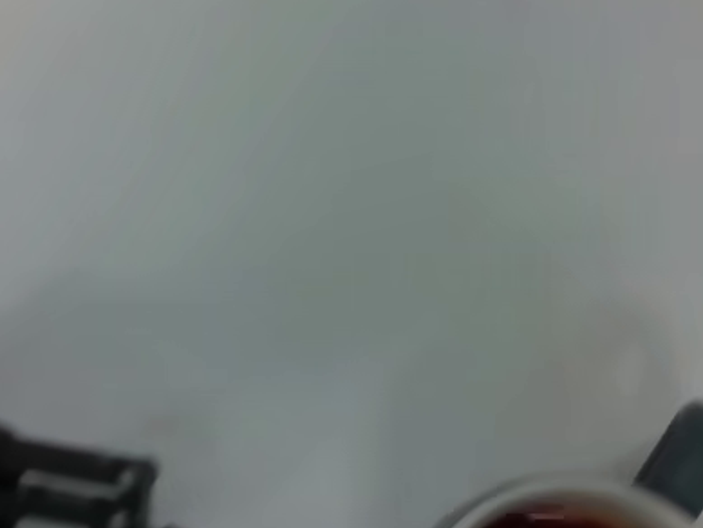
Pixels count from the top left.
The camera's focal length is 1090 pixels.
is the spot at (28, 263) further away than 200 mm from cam yes
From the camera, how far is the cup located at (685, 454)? 294 mm
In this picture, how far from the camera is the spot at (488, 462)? 347 mm
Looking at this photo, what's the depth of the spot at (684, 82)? 390 mm
